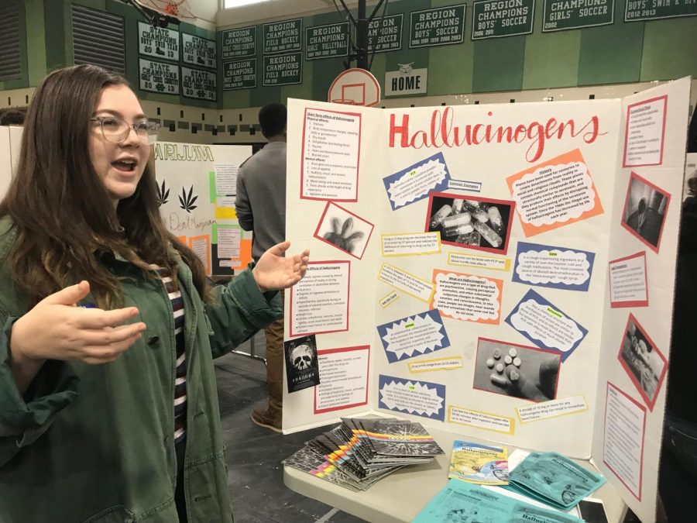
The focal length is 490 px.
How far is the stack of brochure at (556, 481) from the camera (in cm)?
114.8
